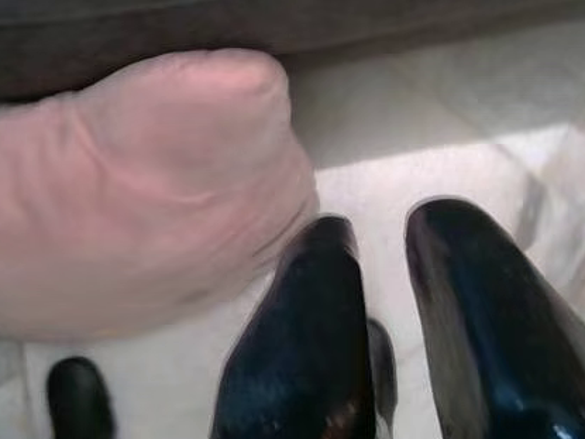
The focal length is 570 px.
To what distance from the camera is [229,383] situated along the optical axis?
0.207 ft

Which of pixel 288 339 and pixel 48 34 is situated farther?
pixel 48 34

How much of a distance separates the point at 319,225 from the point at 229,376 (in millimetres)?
32

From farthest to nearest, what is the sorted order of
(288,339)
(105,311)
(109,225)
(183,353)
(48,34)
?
(183,353) > (105,311) > (109,225) > (48,34) > (288,339)

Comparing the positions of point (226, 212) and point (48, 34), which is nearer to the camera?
point (48, 34)

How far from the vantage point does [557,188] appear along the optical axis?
0.642 metres

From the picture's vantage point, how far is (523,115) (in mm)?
652

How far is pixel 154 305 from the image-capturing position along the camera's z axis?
0.485 meters

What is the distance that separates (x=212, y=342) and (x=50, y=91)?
0.366 m

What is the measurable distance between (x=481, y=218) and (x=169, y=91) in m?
0.272

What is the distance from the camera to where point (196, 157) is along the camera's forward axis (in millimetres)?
353

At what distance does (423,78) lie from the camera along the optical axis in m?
0.661

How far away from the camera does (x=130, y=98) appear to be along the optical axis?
1.081ft

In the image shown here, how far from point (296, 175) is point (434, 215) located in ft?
1.219

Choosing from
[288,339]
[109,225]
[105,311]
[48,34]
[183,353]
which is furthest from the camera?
[183,353]

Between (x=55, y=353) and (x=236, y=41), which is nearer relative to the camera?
(x=236, y=41)

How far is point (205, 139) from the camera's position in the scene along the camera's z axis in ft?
1.133

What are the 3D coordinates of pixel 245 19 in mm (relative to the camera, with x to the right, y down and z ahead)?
(-26, -111, 312)

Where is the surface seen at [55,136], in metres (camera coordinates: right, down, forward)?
(-0.144, -0.050, 0.342)

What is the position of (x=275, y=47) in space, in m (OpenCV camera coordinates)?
(-0.011, -0.106, 0.348)

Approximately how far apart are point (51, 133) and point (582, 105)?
1.894ft

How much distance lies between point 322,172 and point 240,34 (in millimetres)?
342

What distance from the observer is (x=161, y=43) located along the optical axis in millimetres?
314
